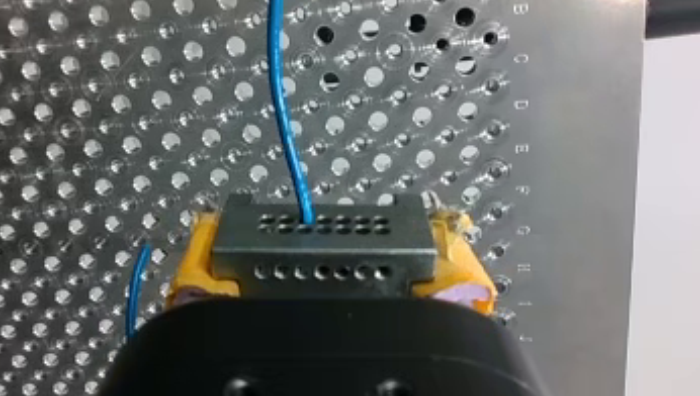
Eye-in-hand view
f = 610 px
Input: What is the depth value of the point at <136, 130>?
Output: 29.1 centimetres
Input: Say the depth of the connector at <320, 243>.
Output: 11.6 centimetres
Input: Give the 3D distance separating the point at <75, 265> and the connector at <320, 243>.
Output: 24.8 centimetres
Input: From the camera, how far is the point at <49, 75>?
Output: 28.5 centimetres
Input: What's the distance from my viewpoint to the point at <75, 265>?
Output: 31.9 centimetres
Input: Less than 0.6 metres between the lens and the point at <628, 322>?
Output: yes
